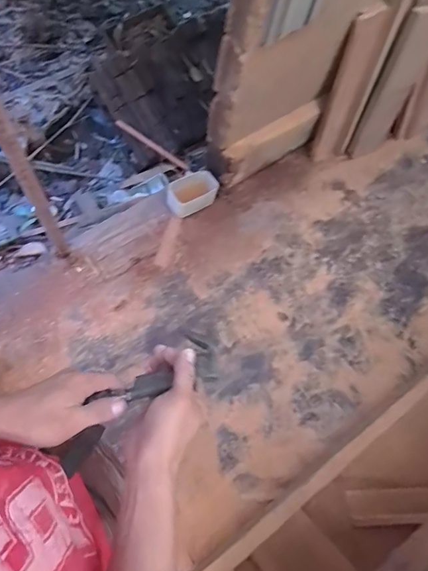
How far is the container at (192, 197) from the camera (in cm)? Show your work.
Opposite edges: (168, 206), (216, 178)
Physical size ≈ 21.3 cm
Size in pixels = √((216 − 168)² + (206 − 178)²) = 56 px
Focal length ≈ 400 px
Depth = focal length × physical size / size in pixels = 400 × 21.3 / 56 = 152.1 cm
